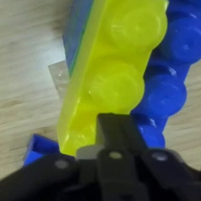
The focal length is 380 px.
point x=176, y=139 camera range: 418 millimetres
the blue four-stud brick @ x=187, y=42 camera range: 211 millimetres
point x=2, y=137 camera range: 396 millimetres
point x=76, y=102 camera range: 195 millimetres
